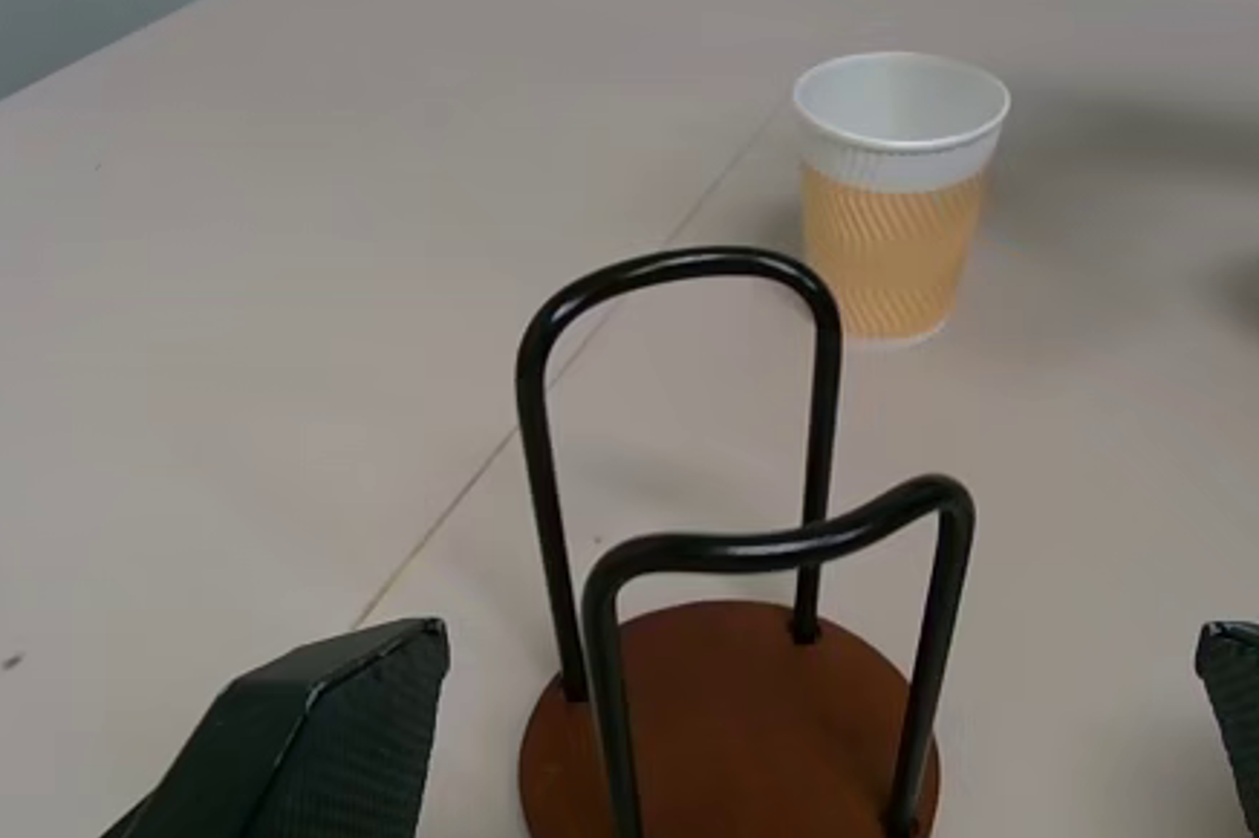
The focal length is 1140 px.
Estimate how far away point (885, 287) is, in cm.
39.6
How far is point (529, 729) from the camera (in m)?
0.29
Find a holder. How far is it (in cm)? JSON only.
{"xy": [775, 796], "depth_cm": 27.5}
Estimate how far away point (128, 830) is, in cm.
6.6
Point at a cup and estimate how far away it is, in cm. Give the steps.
Pixel: (870, 166)
Endpoints: (902, 53), (902, 342)
Apparent span = 342 − 53 = 289 px
True span ≈ 9.9 cm
Depth = focal length × true span ÷ apparent span = 1140 × 9.9 ÷ 289 = 39.1 cm
